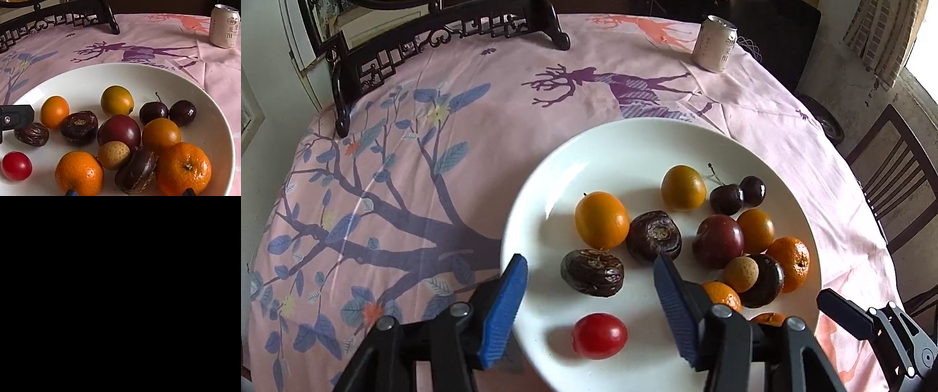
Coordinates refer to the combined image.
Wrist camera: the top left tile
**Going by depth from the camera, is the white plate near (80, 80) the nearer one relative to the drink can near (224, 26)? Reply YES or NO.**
YES.

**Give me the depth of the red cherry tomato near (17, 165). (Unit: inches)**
Roughly 6.5 inches.

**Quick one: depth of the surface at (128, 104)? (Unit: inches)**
Roughly 8.7 inches.

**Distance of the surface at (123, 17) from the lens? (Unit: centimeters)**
Roughly 61.4 centimeters.

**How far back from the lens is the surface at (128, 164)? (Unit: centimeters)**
Roughly 14.5 centimeters.

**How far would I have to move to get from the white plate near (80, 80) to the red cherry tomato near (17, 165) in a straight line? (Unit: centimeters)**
Roughly 14.8 centimeters.

